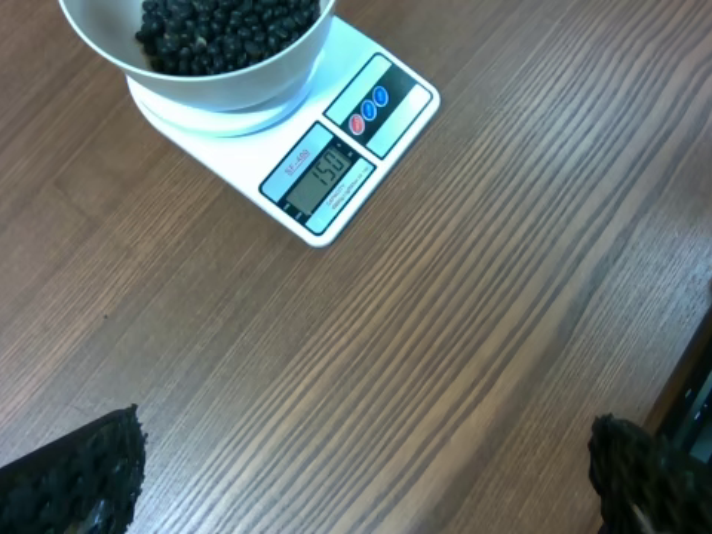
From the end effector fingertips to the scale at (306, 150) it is 0.27 meters.
